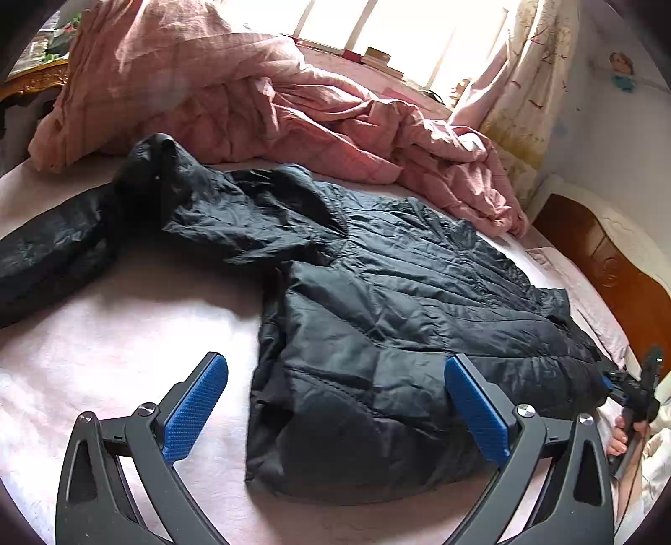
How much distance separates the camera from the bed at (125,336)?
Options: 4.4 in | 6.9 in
4.4 in
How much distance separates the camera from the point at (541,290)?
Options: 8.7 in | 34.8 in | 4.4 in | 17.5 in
17.5 in
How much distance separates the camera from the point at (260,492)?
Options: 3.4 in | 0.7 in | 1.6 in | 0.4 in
3.4 in
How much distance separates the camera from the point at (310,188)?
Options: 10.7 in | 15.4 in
10.7 in
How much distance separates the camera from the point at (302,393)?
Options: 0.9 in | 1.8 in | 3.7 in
3.7 in
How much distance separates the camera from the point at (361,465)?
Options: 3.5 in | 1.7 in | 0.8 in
3.5 in
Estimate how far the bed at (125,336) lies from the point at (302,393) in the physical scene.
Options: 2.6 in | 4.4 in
4.4 in
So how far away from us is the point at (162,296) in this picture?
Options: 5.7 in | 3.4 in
5.7 in
